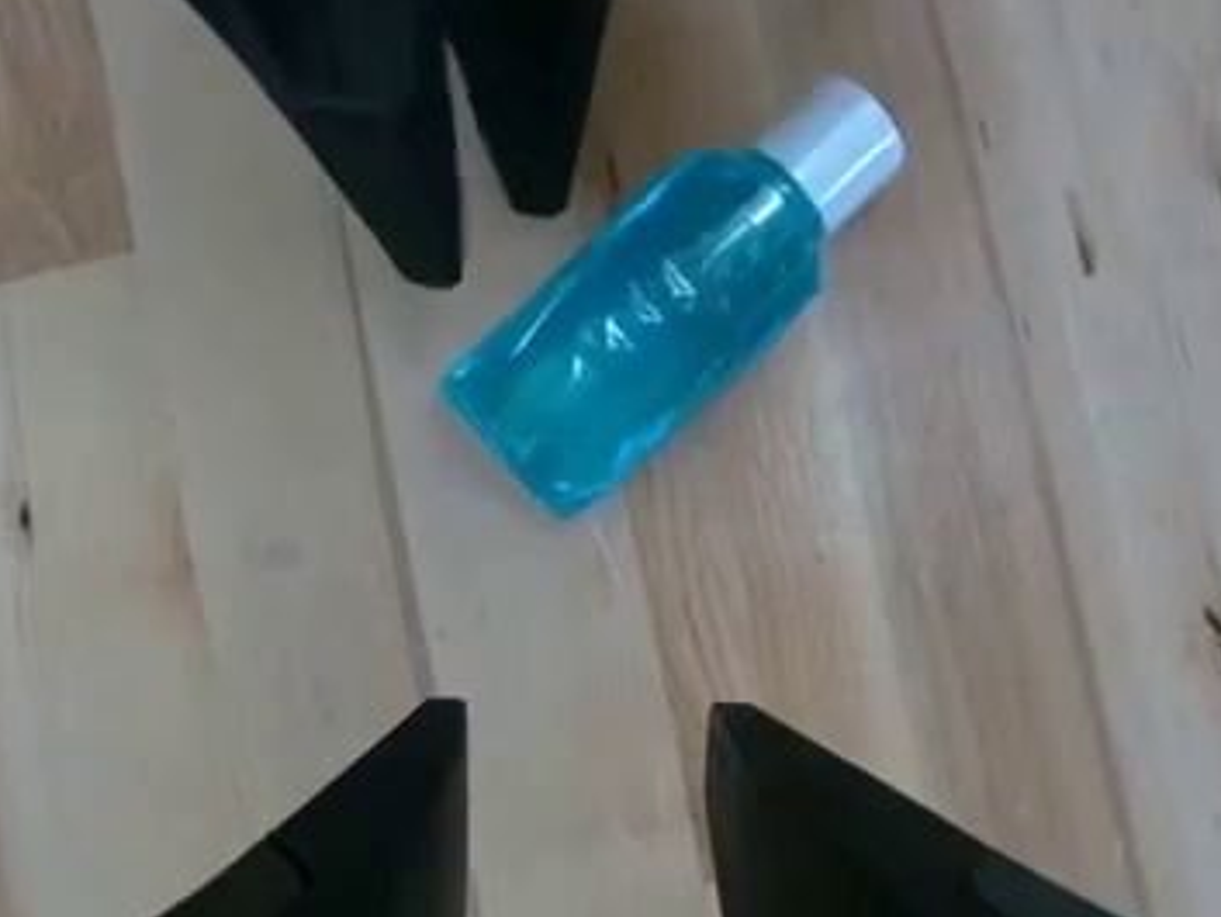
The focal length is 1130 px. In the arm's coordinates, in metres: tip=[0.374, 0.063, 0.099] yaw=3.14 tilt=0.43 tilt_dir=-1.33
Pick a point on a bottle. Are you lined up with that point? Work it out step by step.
Bottle: pixel (683, 288)
Where the gripper would land: (599, 681)
Gap right in the picture ≈ 0.015 m
Gap up in the picture ≈ 0.070 m
Picture right, in the arm's axes = (cos(yaw), sin(yaw)) = (cos(3.14), sin(3.14)) = (-1.000, 0.002)
Picture up, in the arm's axes = (-sin(yaw), cos(yaw)) = (-0.002, -1.000)
Move = gap right × picture right + gap up × picture up = 0.015 × (-1.000, 0.002) + 0.070 × (-0.002, -1.000) = (-0.015, -0.070) m
New position = tip + move = (0.374, 0.063) + (-0.015, -0.070) = (0.359, -0.007) m
Distance to move = √((-0.015)² + (-0.070)²) = 0.072 m
Lined up (within 0.02 m)? 0.072 ≥ 0.02, so no
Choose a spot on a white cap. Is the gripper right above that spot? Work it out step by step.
White cap: pixel (838, 140)
Where the gripper would land: (599, 681)
Gap right in the picture ≈ 0.042 m
Gap up in the picture ≈ 0.095 m
Picture right, in the arm's axes = (cos(yaw), sin(yaw)) = (cos(3.14), sin(3.14)) = (-1.000, 0.002)
Picture up, in the arm's axes = (-sin(yaw), cos(yaw)) = (-0.002, -1.000)
Move = gap right × picture right + gap up × picture up = 0.042 × (-1.000, 0.002) + 0.095 × (-0.002, -1.000) = (-0.042, -0.095) m
New position = tip + move = (0.374, 0.063) + (-0.042, -0.095) = (0.332, -0.032) m
Distance to move = √((-0.042)² + (-0.095)²) = 0.104 m
Lined up (within 0.02 m)? 0.104 ≥ 0.02, so no
